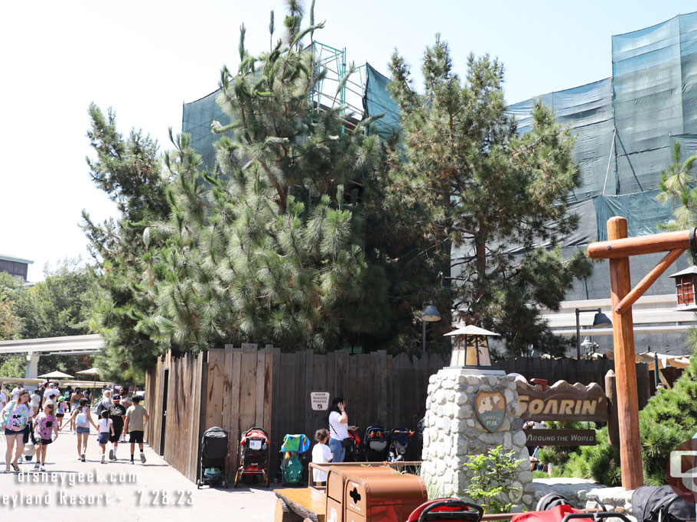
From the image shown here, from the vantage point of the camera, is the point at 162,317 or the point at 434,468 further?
the point at 162,317

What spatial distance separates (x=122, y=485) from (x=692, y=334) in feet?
35.0

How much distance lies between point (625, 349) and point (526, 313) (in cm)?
538

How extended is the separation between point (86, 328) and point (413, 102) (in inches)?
1636

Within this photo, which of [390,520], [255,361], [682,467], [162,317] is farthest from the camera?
[162,317]

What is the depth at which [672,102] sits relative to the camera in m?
26.1

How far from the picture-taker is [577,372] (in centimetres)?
1462

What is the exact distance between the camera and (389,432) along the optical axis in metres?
12.7

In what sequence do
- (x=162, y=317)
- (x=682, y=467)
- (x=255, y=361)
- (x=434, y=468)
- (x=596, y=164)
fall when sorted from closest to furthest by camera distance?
1. (x=682, y=467)
2. (x=434, y=468)
3. (x=255, y=361)
4. (x=162, y=317)
5. (x=596, y=164)

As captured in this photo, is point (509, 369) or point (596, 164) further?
point (596, 164)

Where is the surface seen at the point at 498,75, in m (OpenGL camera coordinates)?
(3.60, 4.46, -15.17)

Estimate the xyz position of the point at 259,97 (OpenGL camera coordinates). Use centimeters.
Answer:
(-197, 363, -1402)

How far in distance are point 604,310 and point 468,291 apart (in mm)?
16082

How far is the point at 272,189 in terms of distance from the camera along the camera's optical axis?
49.3 ft

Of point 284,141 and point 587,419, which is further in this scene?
point 284,141

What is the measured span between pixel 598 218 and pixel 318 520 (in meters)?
24.4

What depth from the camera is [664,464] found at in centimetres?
895

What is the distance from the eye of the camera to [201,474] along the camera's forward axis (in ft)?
37.4

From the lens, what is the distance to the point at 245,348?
1228cm

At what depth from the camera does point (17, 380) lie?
36440 millimetres

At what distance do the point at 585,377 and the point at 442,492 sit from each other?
7.41m

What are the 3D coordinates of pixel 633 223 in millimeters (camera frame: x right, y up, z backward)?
(11925, 1568, -26432)

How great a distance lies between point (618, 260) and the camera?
8775 mm
